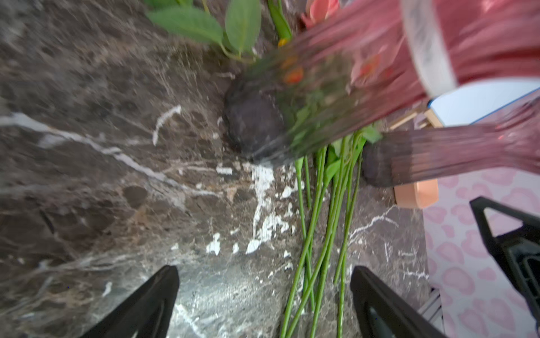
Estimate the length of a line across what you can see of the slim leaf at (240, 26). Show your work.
Real size ≈ 3.2 cm
Edge pixels: (225, 26), (260, 26)
Size in the image = 260 - 225 = 35 px
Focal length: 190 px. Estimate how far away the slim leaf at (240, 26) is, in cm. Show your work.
Distance from the camera = focal length × real size / size in the image = 190 × 3.2 / 35 = 17.4 cm
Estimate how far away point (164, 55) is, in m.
0.17
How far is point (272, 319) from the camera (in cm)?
21.6
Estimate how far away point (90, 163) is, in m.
0.14
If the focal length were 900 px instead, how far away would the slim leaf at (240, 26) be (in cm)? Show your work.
Distance from the camera = focal length × real size / size in the image = 900 × 3.2 / 35 = 82.3 cm
